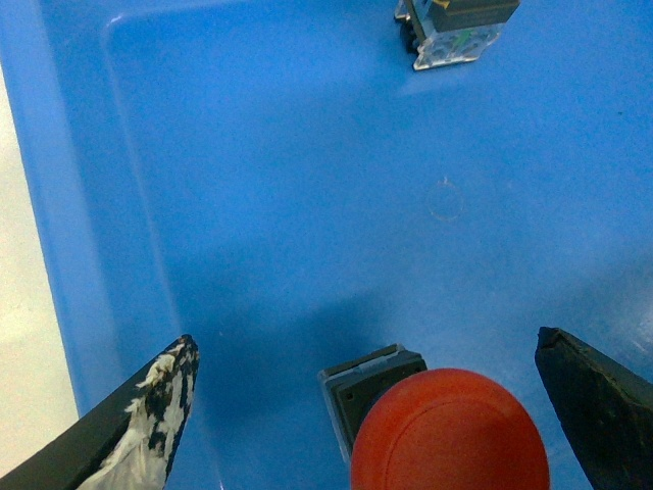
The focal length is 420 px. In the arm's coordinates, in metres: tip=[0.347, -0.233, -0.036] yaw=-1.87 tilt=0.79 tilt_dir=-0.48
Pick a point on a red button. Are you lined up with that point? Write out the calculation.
Red button: pixel (449, 430)
Going straight down, the gripper lands at: (340, 352)
Offset right in the picture: about 0.007 m
Offset up in the picture: about -0.015 m
Picture right, in the arm's axes = (cos(yaw), sin(yaw)) = (cos(-1.87), sin(-1.87)) = (-0.295, -0.956)
Picture up, in the arm's axes = (-sin(yaw), cos(yaw)) = (0.956, -0.295)
Move = offset right * picture right + offset up * picture up = 0.007 * (-0.295, -0.956) + (-0.015) * (0.956, -0.295) = (-0.016, -0.002) m
Goal = tip + move = (0.347, -0.233) + (-0.016, -0.002) = (0.331, -0.235) m
Distance to move = sqrt((-0.016)^2 + (-0.002)^2) = 0.016 m
Lined up (within 0.02 m)? 0.016 < 0.02, so yes
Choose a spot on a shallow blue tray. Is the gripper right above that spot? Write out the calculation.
Shallow blue tray: pixel (256, 204)
Going straight down, the gripper lands at: (340, 352)
Offset right in the picture: about -0.030 m
Offset up in the picture: about 0.054 m
Picture right, in the arm's axes = (cos(yaw), sin(yaw)) = (cos(-1.87), sin(-1.87)) = (-0.295, -0.956)
Picture up, in the arm's axes = (-sin(yaw), cos(yaw)) = (0.956, -0.295)
Move = offset right * picture right + offset up * picture up = -0.030 * (-0.295, -0.956) + 0.054 * (0.956, -0.295) = (0.060, 0.013) m
Goal = tip + move = (0.347, -0.233) + (0.060, 0.013) = (0.407, -0.220) m
Distance to move = sqrt(0.060^2 + 0.013^2) = 0.061 m
Lined up (within 0.02 m)? 0.061 >= 0.02, so no
